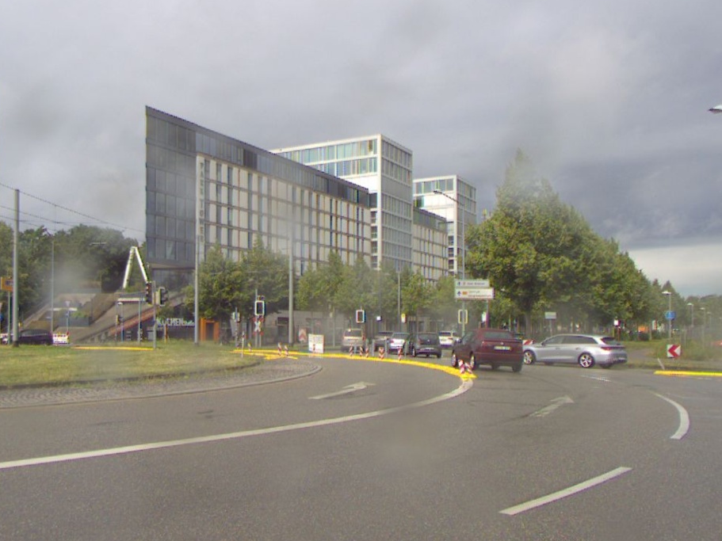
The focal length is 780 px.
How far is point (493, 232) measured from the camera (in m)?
62.4

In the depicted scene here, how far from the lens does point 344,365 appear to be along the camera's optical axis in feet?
128

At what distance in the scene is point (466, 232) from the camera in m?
65.3

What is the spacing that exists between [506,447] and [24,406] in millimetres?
6975

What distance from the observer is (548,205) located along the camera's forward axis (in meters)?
61.8

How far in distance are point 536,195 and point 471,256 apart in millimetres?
6546

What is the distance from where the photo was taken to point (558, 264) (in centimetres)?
6008

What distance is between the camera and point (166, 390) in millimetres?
14177

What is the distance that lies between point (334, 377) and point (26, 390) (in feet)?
88.4

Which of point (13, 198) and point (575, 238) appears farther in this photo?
point (575, 238)

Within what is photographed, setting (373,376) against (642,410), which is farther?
(373,376)

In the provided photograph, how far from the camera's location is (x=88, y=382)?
1471cm

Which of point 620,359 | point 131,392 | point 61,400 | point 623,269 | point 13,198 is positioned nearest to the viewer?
point 61,400

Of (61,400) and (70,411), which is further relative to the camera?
(61,400)

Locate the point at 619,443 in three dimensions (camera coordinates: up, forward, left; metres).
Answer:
(-2.04, 10.14, -3.07)

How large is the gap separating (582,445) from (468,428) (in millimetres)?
1552

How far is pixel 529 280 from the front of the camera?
6234cm

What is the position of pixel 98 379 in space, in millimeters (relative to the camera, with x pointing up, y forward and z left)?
(-2129, 15102, 5284)

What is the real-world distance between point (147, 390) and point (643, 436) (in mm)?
8265

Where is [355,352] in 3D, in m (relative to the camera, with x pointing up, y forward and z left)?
(-3.96, 39.21, 0.33)

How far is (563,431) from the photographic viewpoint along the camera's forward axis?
1118cm

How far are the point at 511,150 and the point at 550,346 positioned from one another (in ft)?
102

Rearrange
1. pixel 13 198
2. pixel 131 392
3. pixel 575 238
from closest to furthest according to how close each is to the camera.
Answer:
pixel 131 392
pixel 13 198
pixel 575 238
